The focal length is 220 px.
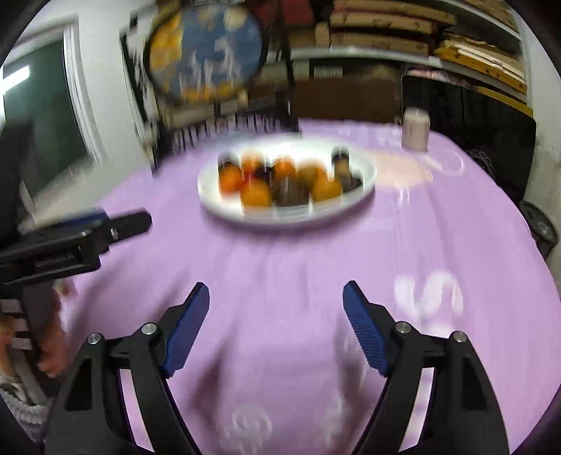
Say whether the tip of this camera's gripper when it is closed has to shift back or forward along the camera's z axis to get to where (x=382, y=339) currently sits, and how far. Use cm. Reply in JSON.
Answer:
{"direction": "back", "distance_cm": 6.1}

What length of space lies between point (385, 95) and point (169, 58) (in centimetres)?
98.1

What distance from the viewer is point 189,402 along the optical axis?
0.108m

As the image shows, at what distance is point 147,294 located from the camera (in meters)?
0.189

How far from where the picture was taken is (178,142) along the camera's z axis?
507 millimetres

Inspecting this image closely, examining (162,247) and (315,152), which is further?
(315,152)

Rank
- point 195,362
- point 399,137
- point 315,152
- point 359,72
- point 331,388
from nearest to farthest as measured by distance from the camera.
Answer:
point 331,388 < point 195,362 < point 315,152 < point 399,137 < point 359,72

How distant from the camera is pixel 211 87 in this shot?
0.424 m

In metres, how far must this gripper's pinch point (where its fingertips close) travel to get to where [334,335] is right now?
0.060

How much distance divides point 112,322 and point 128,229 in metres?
0.131

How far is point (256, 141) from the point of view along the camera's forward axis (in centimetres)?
51.5

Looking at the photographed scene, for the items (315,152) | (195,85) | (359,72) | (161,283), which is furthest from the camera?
(359,72)

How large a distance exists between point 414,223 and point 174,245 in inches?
11.38

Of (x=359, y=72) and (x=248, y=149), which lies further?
(x=359, y=72)

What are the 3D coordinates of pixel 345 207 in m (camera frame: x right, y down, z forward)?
(0.067, -0.022, 0.208)

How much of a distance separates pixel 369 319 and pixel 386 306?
0.089m

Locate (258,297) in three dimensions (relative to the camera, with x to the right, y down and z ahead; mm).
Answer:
(-16, 59, 179)

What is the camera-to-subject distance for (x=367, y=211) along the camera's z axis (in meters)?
0.248

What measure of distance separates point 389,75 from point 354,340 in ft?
4.098

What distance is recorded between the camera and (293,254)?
211 millimetres

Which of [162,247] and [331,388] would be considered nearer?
[331,388]

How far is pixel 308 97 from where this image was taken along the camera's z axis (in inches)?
39.19

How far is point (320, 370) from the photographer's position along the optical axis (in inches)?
4.83

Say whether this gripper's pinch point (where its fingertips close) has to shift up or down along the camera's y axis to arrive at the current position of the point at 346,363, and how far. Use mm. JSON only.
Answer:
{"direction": "down", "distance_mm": 57}

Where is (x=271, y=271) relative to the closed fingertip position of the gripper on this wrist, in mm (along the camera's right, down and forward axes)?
(-7, 3, 70)

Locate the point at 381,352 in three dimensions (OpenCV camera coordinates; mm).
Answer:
(39, 47, 64)

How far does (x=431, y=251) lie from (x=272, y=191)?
0.621ft
